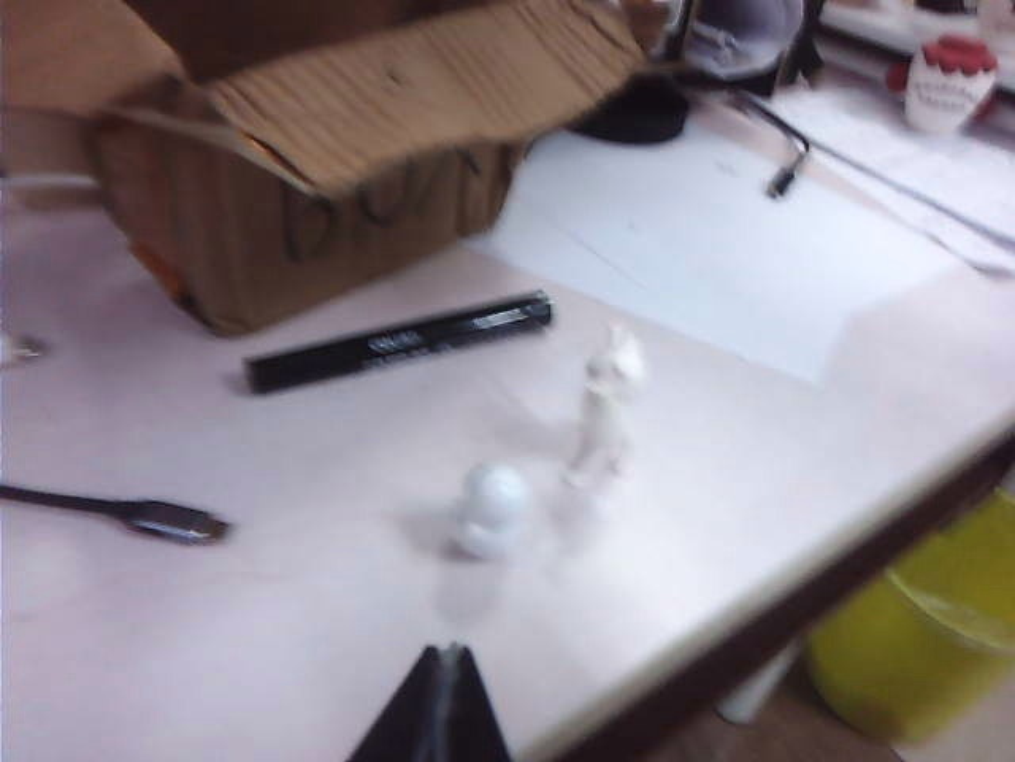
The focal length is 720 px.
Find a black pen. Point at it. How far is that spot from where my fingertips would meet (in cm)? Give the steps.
Where the fingertips would meet: pixel (450, 671), depth: about 9.5 cm
Black pen: pixel (400, 340), depth: about 31.2 cm
Ahead = object depth - fingertip depth = 31.2 - 9.5 = 21.7 cm
Right of the fingertips: about -4.3 cm
Down from the fingertips: about -5.6 cm
Distance = sqrt(ahead^2 + right^2 + down^2) = sqrt(21.7^2 + (-4.3)^2 + (-5.6)^2) = 22.8 cm
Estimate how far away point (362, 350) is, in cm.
30.5
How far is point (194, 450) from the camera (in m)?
0.269
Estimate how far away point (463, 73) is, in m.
0.262
